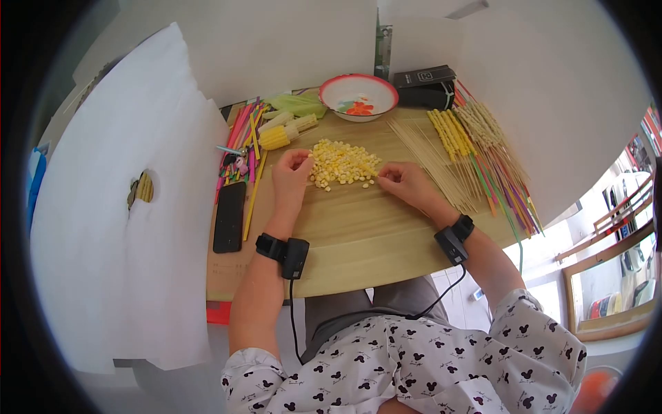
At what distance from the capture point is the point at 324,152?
0.469m

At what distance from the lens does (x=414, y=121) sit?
0.528 metres

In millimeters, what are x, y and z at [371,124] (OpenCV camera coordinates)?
(62, -213, 529)

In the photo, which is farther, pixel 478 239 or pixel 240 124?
pixel 240 124

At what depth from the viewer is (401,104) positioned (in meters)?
1.438

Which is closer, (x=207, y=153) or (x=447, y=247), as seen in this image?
(x=447, y=247)

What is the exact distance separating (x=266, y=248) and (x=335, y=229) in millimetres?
144

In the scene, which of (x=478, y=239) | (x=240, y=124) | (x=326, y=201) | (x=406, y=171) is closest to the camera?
(x=478, y=239)

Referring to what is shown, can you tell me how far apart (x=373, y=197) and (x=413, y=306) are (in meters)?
0.283

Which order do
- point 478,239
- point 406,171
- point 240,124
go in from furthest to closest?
point 240,124 → point 406,171 → point 478,239

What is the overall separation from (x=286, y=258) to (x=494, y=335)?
0.363 m

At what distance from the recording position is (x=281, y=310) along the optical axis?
0.327 metres

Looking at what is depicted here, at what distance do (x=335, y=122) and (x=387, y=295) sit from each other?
0.481m

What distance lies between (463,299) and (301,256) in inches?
40.73

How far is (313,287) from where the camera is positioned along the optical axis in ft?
1.147

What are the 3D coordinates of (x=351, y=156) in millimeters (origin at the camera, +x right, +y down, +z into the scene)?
(7, -109, 464)

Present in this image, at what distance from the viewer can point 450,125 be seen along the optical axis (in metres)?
0.496

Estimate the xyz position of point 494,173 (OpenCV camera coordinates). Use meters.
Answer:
(0.373, -0.080, 0.443)

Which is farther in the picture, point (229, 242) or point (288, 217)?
point (229, 242)

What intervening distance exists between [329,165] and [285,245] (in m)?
0.206

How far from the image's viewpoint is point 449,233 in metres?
0.324

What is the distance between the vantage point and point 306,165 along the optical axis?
0.389 meters

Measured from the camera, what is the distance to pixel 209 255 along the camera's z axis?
374 mm
